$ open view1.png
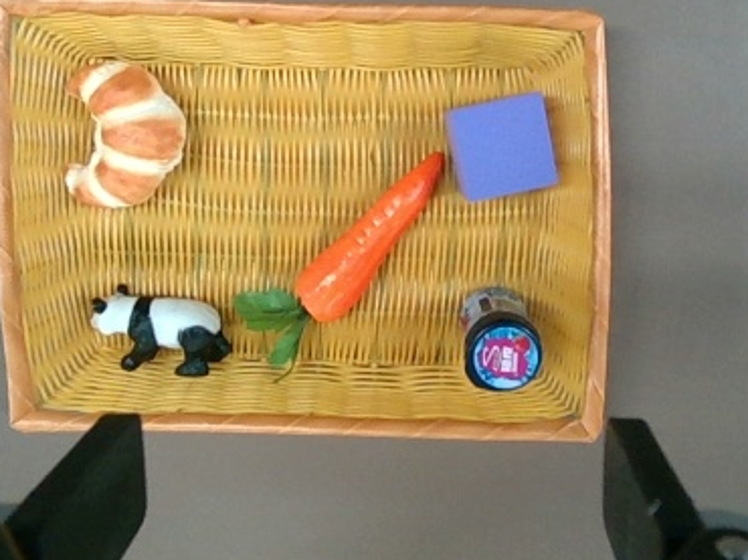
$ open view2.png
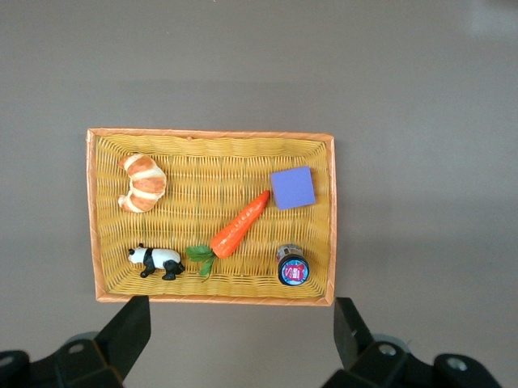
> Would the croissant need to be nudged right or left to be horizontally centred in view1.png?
right
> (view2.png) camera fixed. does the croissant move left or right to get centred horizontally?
right
